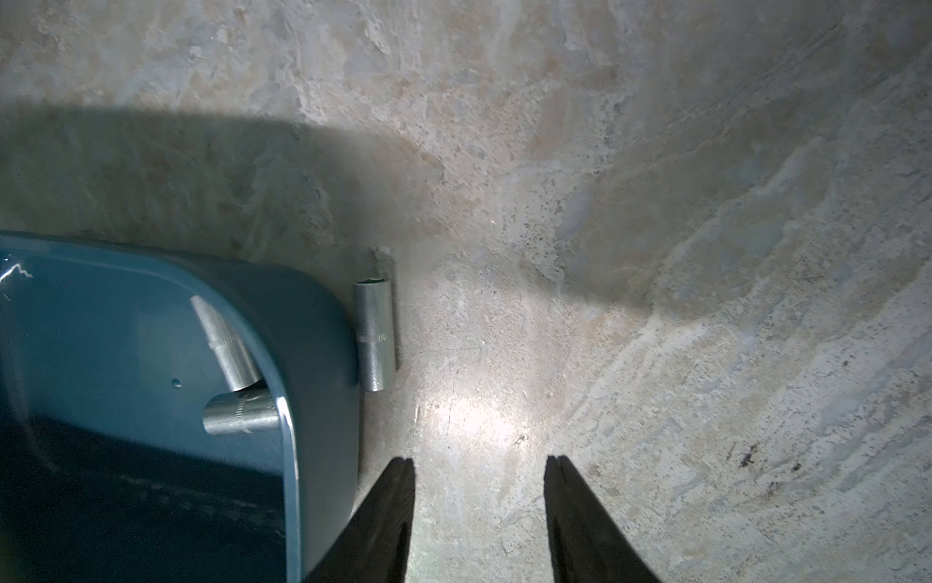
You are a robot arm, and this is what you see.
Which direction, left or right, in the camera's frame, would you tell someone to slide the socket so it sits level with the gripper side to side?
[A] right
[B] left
A
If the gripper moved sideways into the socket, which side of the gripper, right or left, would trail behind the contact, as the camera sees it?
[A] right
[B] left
A
